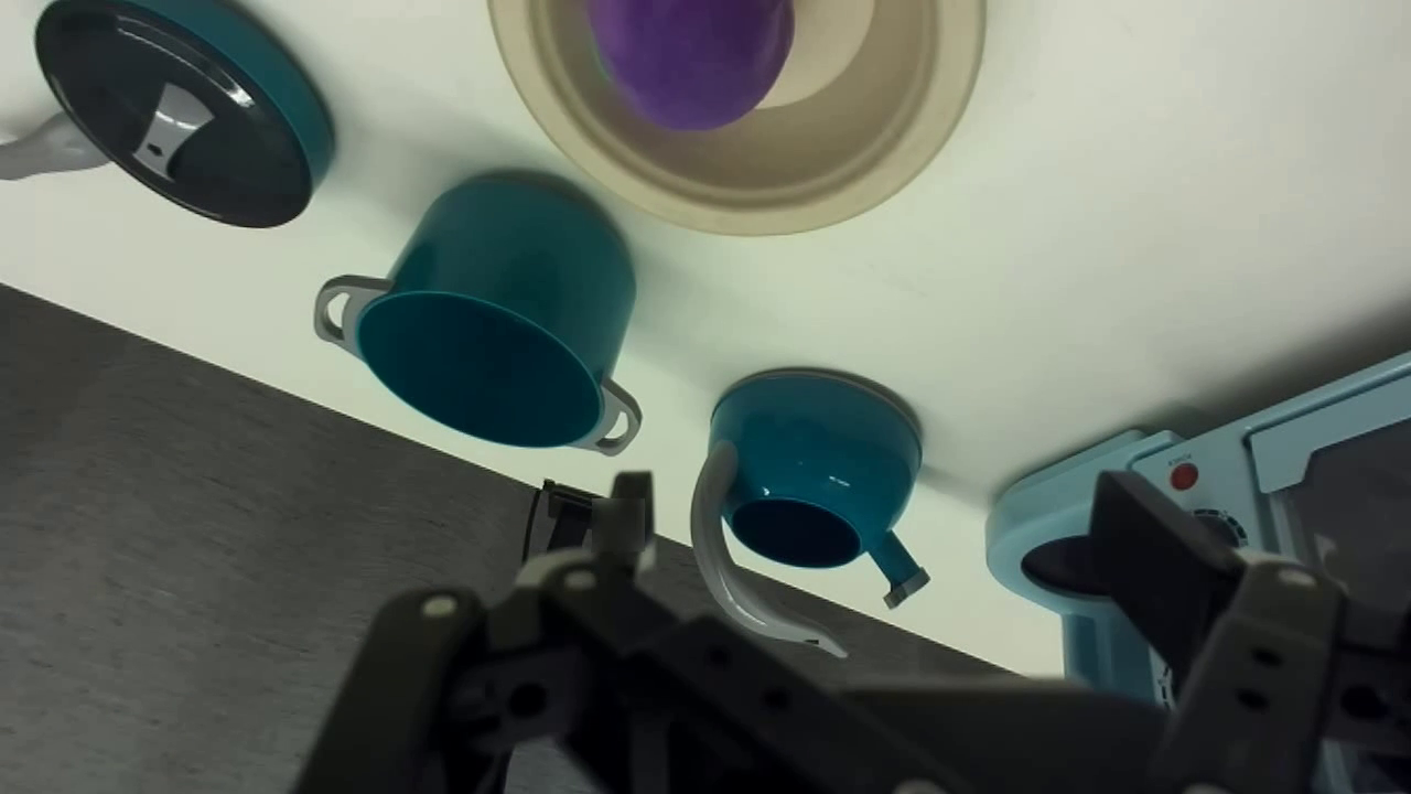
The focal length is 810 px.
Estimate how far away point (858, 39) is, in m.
0.28
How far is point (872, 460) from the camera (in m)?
0.41
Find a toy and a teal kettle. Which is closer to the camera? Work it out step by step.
Toy: at (697, 62), depth: about 21.9 cm
Teal kettle: at (816, 452), depth: about 40.7 cm
Comparison: 21.9 < 40.7
Closer to the camera: toy
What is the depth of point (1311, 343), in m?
0.35
